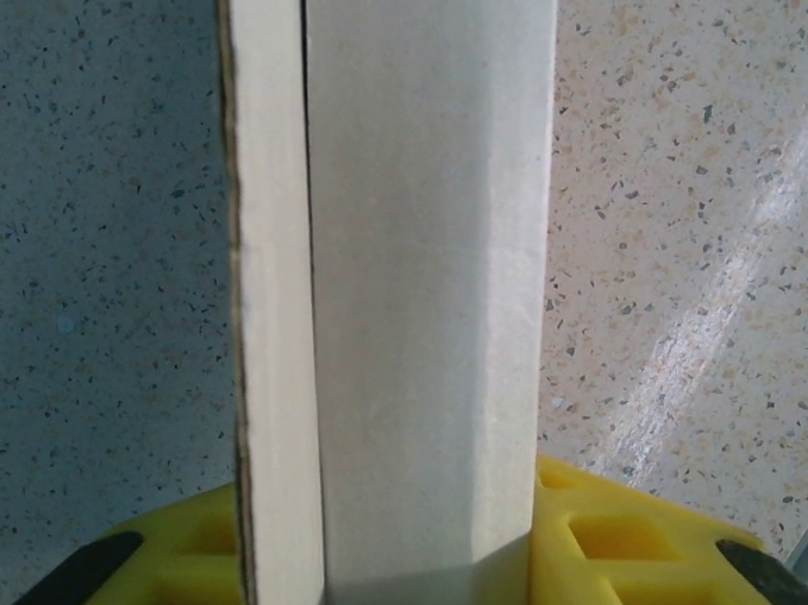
Q: sideways move needed to align with the box located at (420,267)? Use a full sentence.
A: The arm's lateral step to align the jaws with the box located at (420,267) is 1mm left.
Q: Camera frame question: should the TCP go up or down to point at the box located at (420,267)? Use a full sentence.
A: From the wrist cam's viewpoint, getting the tool on the box located at (420,267) means going up.
Q: From the camera, how far is the box located at (420,267)? Use a full sentence.
A: The box located at (420,267) sits 59mm from the camera.
